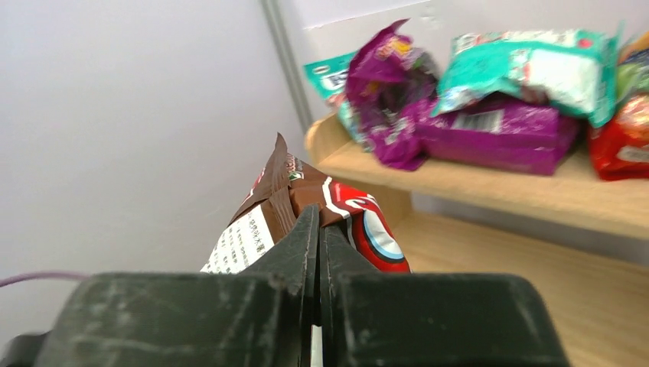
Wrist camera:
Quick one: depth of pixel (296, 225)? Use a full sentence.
Measured from the camera, pixel (296, 225) is 12.1 centimetres away.
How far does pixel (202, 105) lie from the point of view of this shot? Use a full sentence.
In camera coordinates, pixel (202, 105) has a depth of 67.7 centimetres.
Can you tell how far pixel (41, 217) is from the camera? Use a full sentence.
By my estimate, pixel (41, 217) is 53.1 centimetres from the camera.
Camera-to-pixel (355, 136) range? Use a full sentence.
Pixel (355, 136) appears at a camera distance of 47.0 centimetres.
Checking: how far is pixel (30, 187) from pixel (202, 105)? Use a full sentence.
Pixel (202, 105) lies at a distance from pixel (30, 187) of about 31.4 centimetres.
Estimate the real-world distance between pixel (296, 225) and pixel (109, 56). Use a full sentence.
The direct distance between pixel (296, 225) and pixel (109, 56) works out to 60.8 centimetres.
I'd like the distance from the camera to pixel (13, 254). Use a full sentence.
Pixel (13, 254) appears at a camera distance of 51.5 centimetres.
